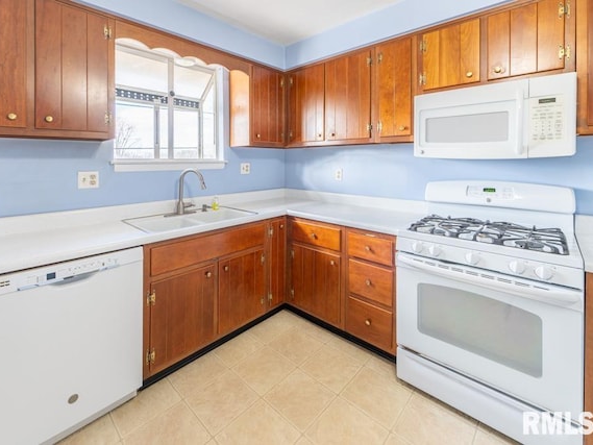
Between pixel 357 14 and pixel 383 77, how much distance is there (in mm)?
563

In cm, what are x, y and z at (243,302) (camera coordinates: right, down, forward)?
(-40, 60, 240)

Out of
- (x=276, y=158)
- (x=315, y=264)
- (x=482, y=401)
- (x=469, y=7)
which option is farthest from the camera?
(x=276, y=158)

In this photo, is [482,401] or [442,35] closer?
[482,401]

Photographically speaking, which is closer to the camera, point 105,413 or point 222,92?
point 105,413

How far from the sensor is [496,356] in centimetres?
159

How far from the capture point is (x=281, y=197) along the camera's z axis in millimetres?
3458

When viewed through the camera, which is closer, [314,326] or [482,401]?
[482,401]

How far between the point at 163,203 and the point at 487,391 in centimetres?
234

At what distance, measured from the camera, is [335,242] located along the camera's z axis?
2.36 meters

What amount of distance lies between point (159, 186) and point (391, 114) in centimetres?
179

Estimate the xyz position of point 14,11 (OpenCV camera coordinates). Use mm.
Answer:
(-1324, -986, 1465)

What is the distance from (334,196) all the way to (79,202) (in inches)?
79.6

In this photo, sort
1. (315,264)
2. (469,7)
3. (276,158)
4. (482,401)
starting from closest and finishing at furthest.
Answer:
(482,401), (469,7), (315,264), (276,158)

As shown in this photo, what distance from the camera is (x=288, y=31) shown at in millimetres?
2745

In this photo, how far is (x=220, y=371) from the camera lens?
2045 mm

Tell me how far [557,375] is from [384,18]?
7.82 feet

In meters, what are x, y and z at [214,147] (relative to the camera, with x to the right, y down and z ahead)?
(-0.75, -0.68, 2.89)

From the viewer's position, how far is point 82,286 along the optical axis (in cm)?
147

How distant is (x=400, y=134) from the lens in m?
2.27

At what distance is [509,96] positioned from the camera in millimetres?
1778

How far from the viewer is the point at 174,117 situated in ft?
8.45

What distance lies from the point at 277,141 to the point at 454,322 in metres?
2.09
